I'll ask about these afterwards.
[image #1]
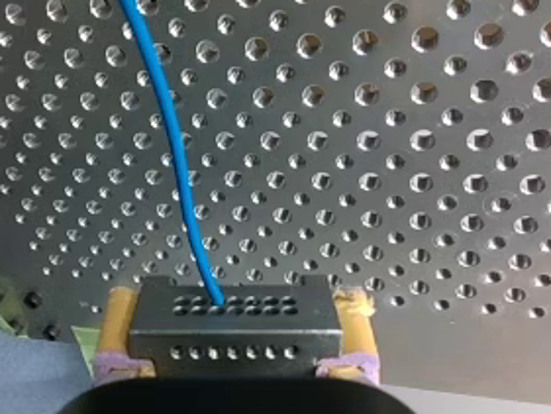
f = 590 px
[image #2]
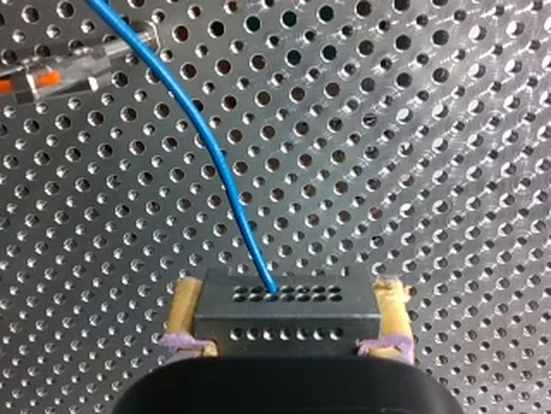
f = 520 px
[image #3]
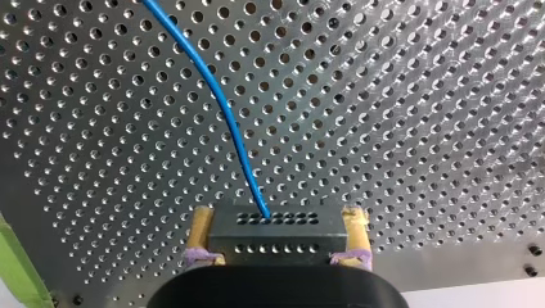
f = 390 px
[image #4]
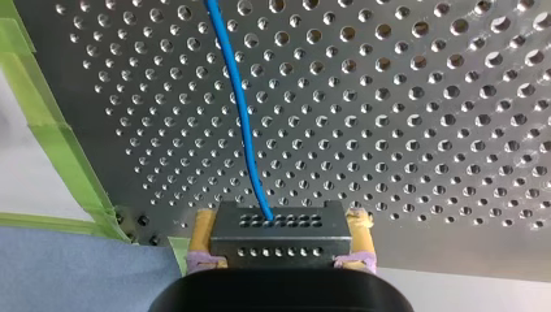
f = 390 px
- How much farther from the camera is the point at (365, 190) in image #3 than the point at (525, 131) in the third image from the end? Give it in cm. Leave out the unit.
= 6.4
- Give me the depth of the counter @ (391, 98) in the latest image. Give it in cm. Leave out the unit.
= 24.9
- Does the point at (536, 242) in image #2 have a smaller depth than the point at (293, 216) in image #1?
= Nope
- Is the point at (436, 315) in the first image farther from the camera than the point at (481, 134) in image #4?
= Yep
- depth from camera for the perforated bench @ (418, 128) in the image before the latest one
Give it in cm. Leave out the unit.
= 33.6
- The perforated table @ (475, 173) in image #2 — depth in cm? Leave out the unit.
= 31.8
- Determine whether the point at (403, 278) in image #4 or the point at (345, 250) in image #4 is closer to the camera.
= point at (345, 250) in image #4
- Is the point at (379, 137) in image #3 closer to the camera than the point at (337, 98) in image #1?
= Nope
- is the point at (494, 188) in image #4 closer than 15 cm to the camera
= Nope
